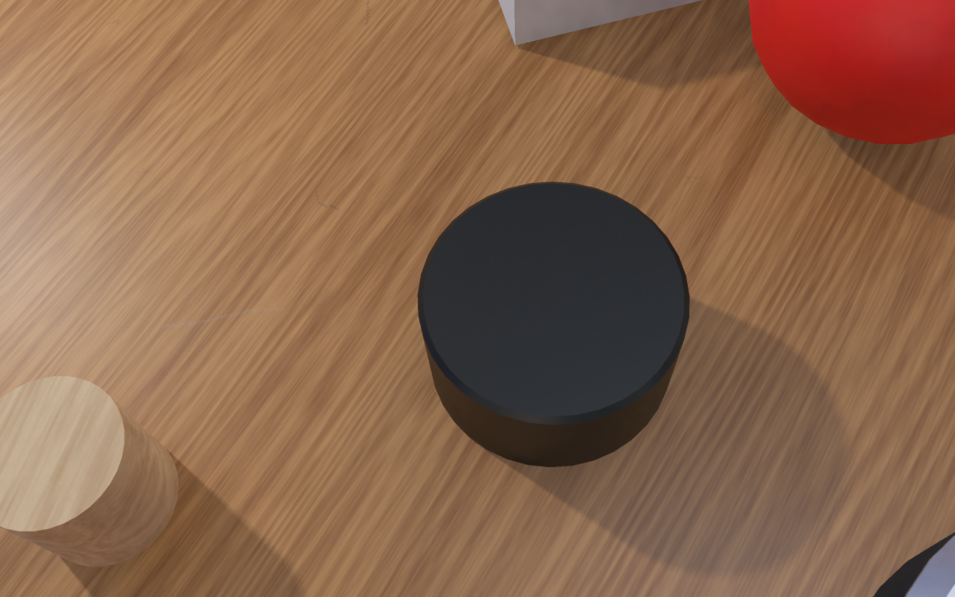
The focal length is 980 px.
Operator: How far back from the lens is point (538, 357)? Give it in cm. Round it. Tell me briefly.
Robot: The camera's distance to point (538, 357) comes out to 18 cm.
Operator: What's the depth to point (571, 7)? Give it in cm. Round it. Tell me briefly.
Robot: Point (571, 7) is at a depth of 24 cm.
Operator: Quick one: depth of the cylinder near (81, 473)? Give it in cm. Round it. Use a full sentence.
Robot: By my estimate, the cylinder near (81, 473) is 17 cm from the camera.
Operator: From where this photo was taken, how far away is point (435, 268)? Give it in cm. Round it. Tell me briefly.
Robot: In camera coordinates, point (435, 268) has a depth of 19 cm.
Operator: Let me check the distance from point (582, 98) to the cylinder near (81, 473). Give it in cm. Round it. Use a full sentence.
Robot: As the crow flies, point (582, 98) to the cylinder near (81, 473) is 14 cm.
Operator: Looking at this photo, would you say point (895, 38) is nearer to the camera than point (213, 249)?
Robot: yes
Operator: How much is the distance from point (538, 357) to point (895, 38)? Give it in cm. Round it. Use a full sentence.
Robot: Measured point to point, point (538, 357) and point (895, 38) are 9 cm apart.
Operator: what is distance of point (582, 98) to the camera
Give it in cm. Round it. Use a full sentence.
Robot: From where the picture was taken, point (582, 98) is about 24 cm away.
